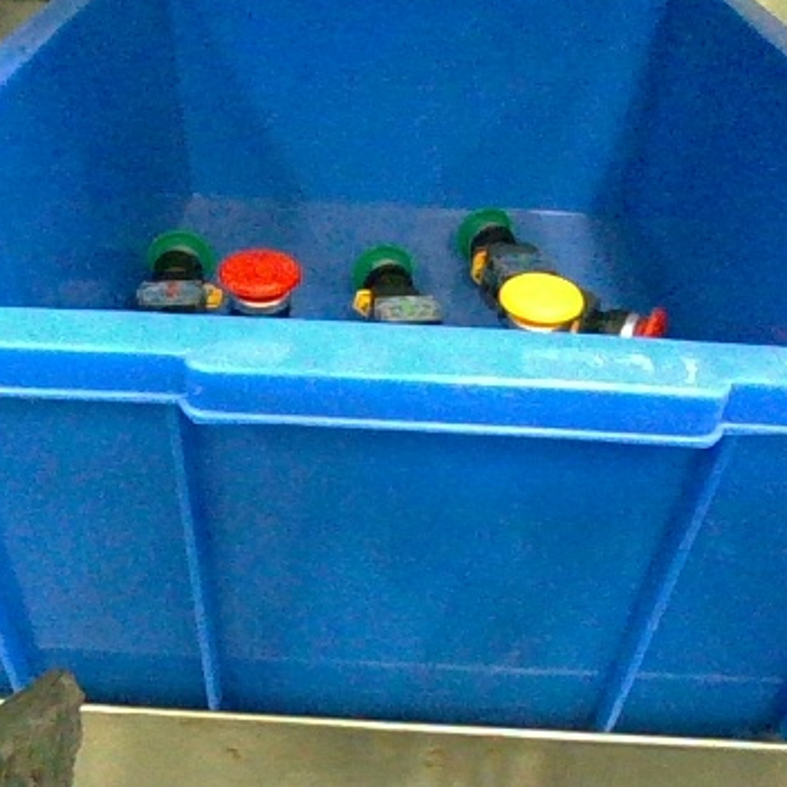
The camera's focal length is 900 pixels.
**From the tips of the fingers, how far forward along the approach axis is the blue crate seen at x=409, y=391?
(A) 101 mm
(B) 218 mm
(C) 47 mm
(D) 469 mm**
A

